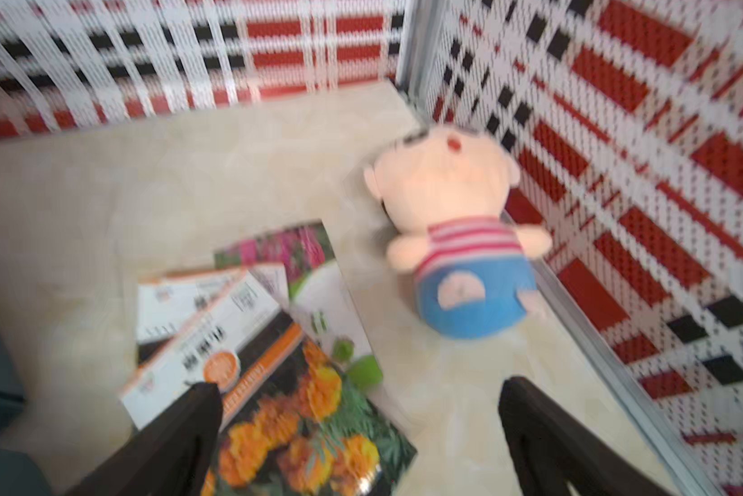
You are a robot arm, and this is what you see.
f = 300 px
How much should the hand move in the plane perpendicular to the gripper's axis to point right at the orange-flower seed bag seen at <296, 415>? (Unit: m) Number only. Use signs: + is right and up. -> (-0.042, -0.110)
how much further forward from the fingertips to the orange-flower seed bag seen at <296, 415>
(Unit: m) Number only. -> 0.071
